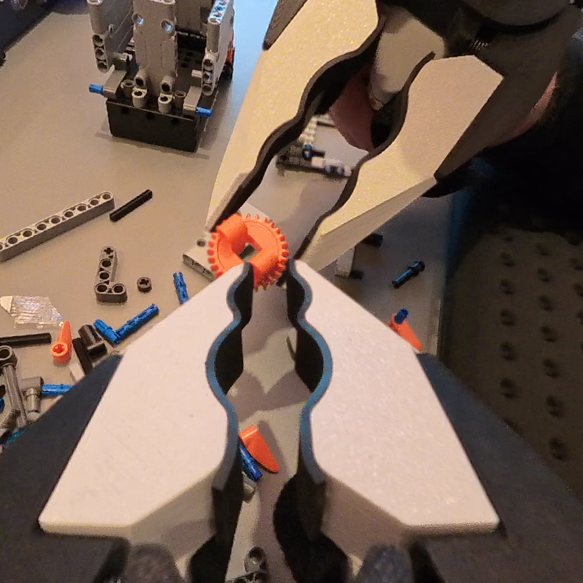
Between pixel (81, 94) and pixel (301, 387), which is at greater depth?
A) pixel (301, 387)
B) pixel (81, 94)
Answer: B
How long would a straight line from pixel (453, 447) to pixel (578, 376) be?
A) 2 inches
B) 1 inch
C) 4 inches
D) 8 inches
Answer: D
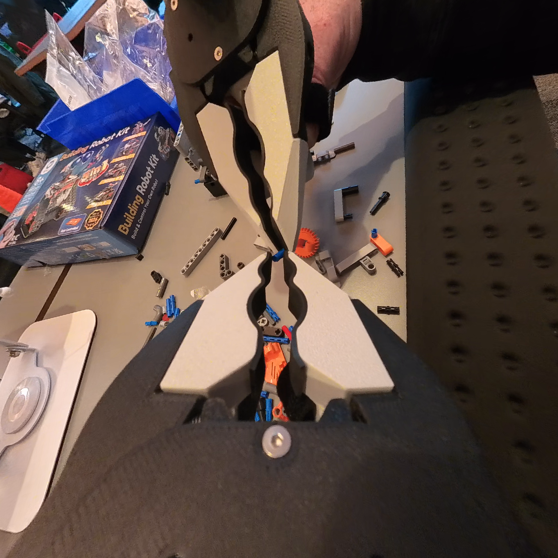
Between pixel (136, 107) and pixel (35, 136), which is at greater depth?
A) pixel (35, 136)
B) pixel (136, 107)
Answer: A
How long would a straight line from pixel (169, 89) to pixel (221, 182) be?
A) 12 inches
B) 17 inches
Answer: B
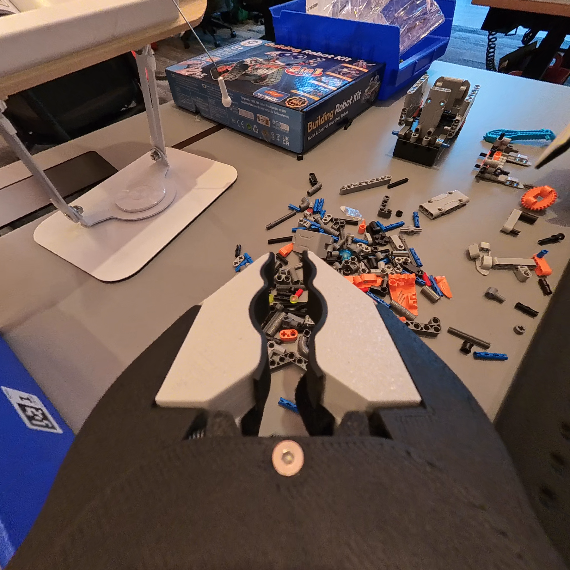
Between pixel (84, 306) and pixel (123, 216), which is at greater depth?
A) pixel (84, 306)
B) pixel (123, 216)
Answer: B
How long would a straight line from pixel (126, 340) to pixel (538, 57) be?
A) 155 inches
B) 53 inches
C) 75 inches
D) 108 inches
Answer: C
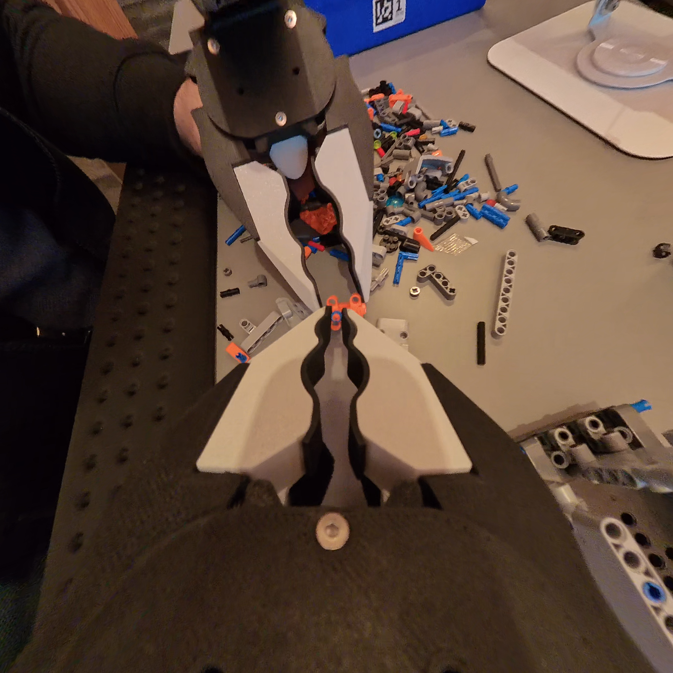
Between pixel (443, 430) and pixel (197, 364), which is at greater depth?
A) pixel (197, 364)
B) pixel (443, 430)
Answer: A
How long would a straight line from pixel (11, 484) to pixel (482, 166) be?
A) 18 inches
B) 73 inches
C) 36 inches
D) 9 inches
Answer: A
